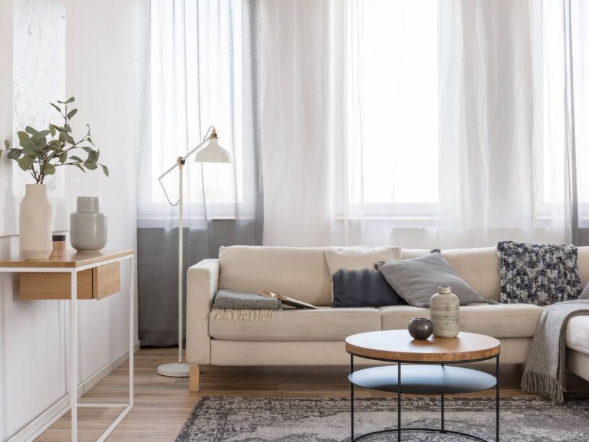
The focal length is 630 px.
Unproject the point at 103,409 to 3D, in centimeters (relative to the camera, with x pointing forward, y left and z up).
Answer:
(318, 95, -94)

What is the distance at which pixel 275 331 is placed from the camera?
344cm

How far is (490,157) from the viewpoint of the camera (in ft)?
15.1

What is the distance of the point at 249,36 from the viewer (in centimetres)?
465

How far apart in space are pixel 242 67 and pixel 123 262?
1650mm

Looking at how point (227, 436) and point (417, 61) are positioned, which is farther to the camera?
point (417, 61)

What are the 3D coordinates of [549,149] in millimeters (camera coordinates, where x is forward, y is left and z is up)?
(4614, -1858, 520)

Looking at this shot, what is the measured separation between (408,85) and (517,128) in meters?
0.85

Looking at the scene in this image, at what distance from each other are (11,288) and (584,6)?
4225 millimetres

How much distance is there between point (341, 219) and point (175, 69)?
1632 millimetres

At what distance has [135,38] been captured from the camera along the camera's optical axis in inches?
182

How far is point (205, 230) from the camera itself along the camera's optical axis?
4.63m

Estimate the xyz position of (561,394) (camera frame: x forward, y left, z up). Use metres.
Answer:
(3.23, -1.36, -0.88)

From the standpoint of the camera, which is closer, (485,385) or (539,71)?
(485,385)

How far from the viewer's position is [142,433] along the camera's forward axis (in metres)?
2.80

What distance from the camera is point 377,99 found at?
4641 mm

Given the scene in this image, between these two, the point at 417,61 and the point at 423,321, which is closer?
the point at 423,321

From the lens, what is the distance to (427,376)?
2.83 m

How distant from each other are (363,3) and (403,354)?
3068mm

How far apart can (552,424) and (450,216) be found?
1956 mm

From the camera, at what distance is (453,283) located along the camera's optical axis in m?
3.75
